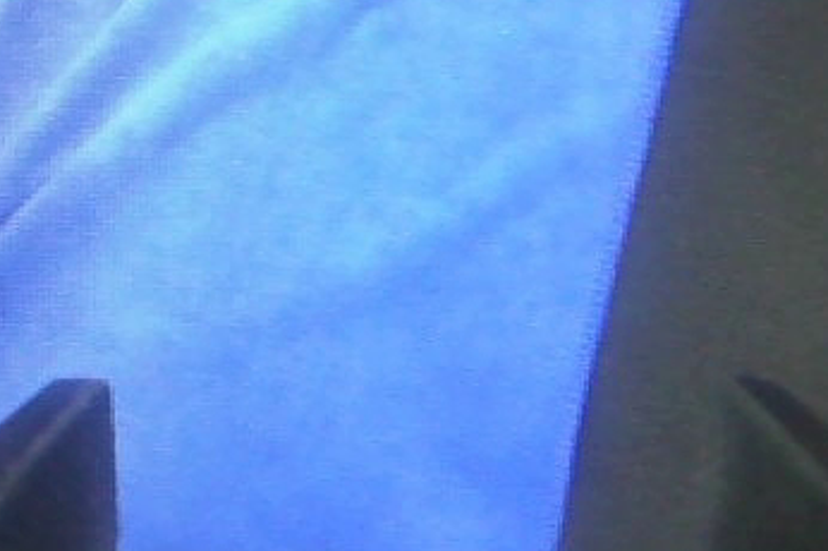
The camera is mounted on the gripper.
**Question:** What's the fingertip-to-target distance if the target is the towel at x=271, y=152 (meters)? Tell me briefly.
**Answer:** 0.367 metres in a straight line.

